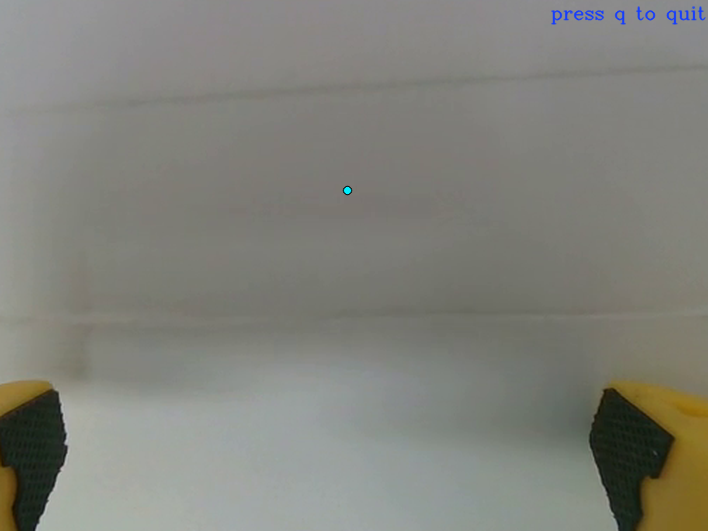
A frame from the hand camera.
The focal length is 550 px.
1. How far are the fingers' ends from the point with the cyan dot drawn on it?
~1.7in
